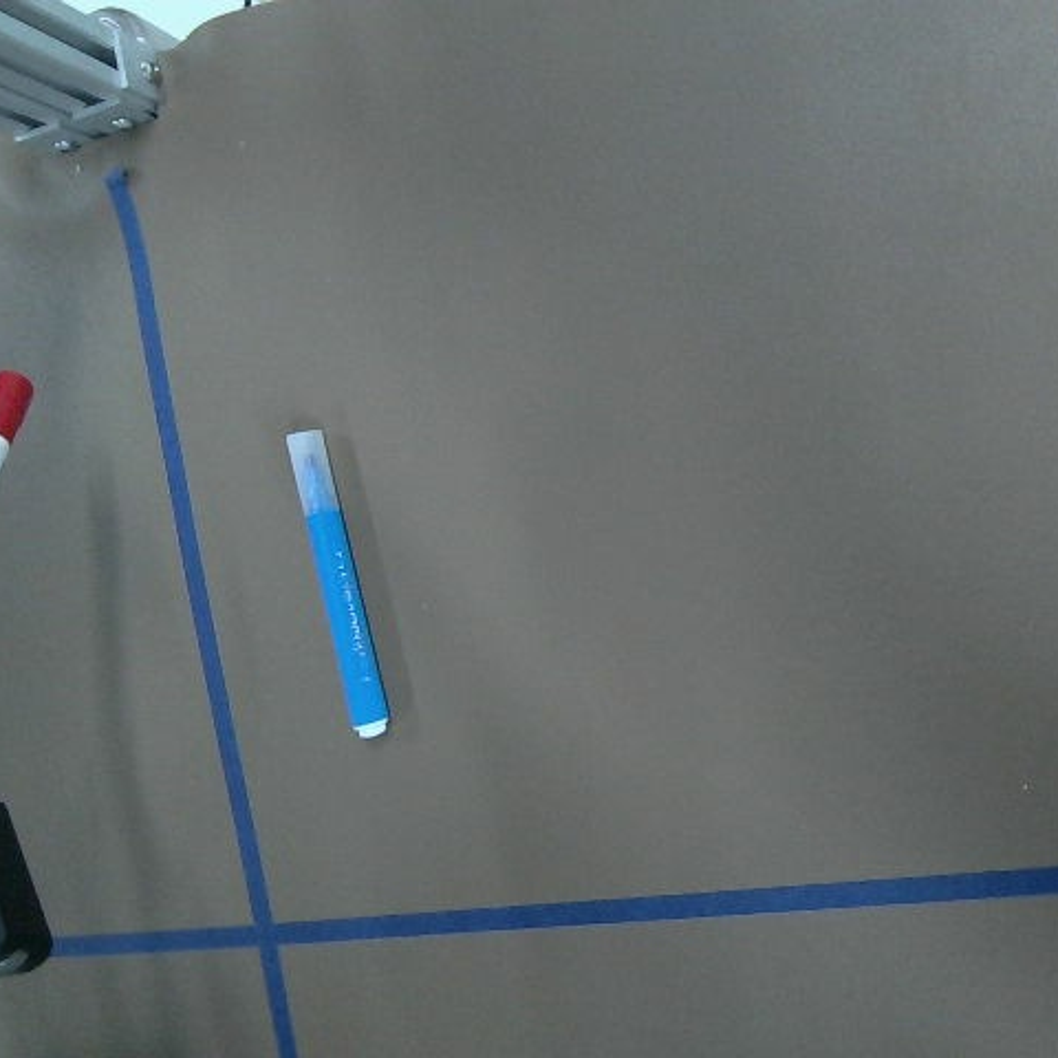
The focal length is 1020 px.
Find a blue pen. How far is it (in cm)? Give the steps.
Position in the image: (336, 567)
Edges: (305, 432), (374, 735)
Apparent span = √((374 − 305)² + (735 − 432)²) = 311 px
Real span ≈ 13.3 cm
Distance from the camera = focal length × real span / apparent span = 1020 × 13.3 / 311 = 43.6 cm
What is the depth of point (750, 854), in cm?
39.7
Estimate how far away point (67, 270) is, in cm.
47.9
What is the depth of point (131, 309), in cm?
47.0
